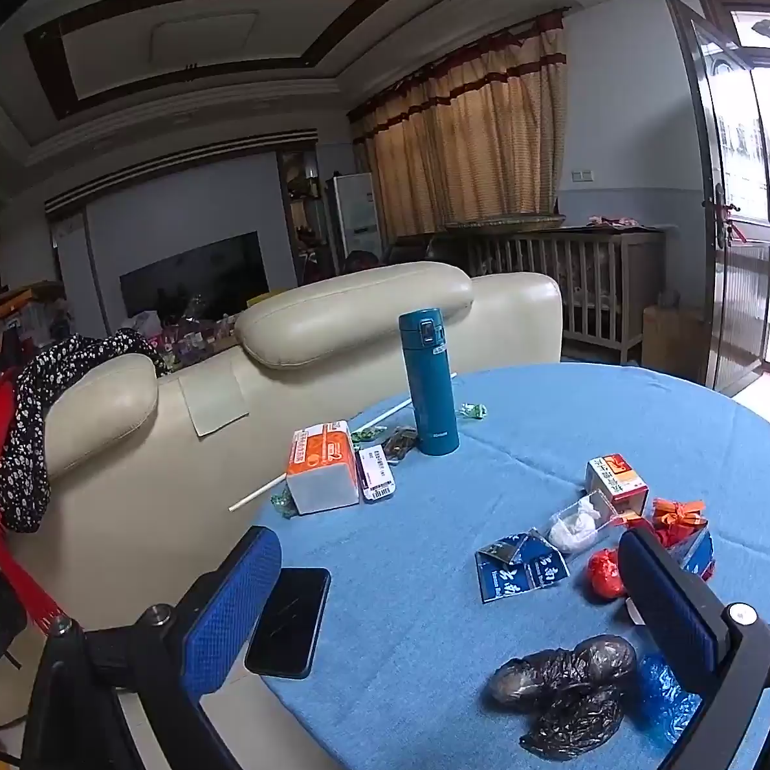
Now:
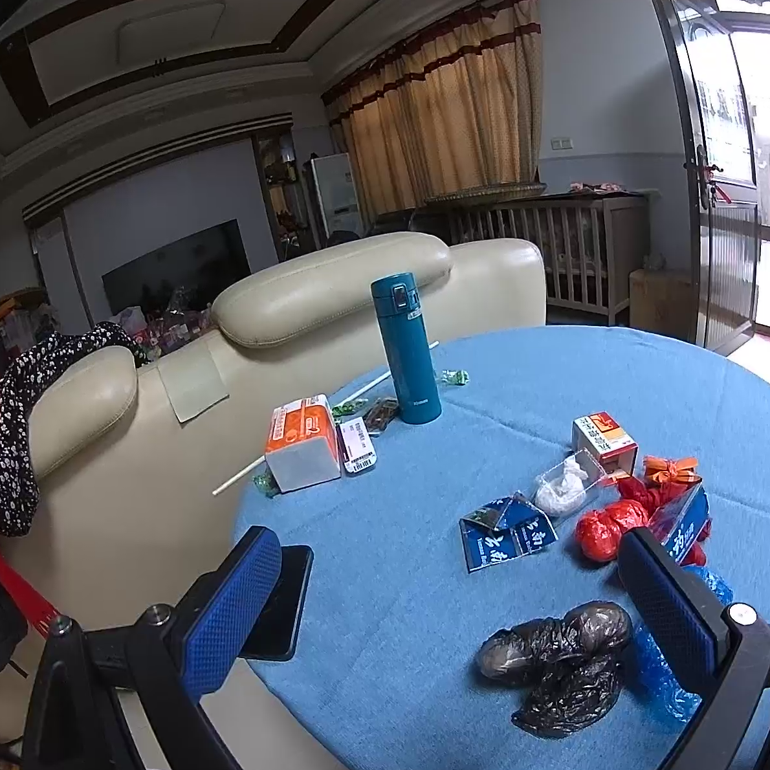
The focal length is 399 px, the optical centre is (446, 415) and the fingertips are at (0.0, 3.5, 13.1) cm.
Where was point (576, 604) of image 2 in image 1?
[584, 637]
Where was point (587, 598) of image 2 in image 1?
[596, 632]
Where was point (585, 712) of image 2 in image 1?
[589, 737]
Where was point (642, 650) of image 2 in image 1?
[645, 681]
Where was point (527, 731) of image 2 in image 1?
[533, 753]
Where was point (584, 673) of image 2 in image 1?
[591, 701]
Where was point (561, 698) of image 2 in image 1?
[568, 723]
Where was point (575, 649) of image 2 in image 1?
[583, 678]
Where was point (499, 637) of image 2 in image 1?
[512, 665]
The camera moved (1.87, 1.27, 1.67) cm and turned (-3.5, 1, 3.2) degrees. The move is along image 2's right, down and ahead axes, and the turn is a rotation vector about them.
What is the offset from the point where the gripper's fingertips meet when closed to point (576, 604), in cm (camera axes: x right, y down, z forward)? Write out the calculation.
Same point in image 1: (584, 637)
Lens distortion: too large to triangulate
Estimated depth ~ 31.1 cm
Right of the camera ~ 11.5 cm
Down from the camera ~ 16.7 cm
From the fingertips = (right, down, depth) - fingertips = (11.5, 16.7, 31.1) - (0.0, 3.5, 13.1) = (11.5, 13.2, 18.0) cm
Between the fingers? no
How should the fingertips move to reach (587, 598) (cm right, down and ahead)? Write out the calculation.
Same point in image 1: (596, 632)
Lens distortion: too large to triangulate
Estimated depth ~ 31.3 cm
Right of the camera ~ 12.6 cm
Down from the camera ~ 16.3 cm
From the fingertips = (right, down, depth) - fingertips = (12.6, 16.3, 31.3) - (0.0, 3.5, 13.1) = (12.6, 12.8, 18.2) cm
Between the fingers? no
